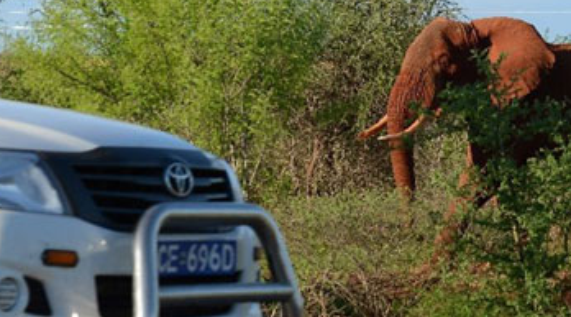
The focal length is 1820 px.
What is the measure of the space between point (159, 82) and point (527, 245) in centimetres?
868

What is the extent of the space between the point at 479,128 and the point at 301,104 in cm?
1120

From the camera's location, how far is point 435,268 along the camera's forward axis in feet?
49.2

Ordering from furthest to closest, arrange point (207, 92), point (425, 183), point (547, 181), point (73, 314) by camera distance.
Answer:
point (425, 183)
point (207, 92)
point (547, 181)
point (73, 314)

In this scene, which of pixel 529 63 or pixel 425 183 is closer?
pixel 529 63

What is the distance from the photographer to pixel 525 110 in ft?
45.0

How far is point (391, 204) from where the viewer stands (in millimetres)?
18417

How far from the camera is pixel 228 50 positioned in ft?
68.0

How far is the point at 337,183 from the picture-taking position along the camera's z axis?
2700 centimetres

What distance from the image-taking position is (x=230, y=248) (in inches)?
271

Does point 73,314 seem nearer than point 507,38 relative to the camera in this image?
Yes

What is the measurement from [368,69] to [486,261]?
16.4 metres

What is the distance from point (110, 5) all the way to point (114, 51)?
26.5 inches

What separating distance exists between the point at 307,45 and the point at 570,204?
32.8 ft

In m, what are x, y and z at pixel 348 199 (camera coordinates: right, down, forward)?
(0.65, 0.42, 18.57)

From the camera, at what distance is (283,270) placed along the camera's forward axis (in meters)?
7.01

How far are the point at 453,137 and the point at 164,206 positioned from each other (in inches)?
717

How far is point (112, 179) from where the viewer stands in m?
6.55

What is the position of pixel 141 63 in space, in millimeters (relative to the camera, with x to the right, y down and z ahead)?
(-1687, -1118, 21391)

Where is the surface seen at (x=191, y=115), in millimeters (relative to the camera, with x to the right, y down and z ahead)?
(-1004, -454, 19356)

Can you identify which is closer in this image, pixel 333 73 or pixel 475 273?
pixel 475 273

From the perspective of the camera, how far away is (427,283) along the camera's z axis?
15.8 m

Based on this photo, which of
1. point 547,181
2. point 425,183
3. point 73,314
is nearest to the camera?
point 73,314
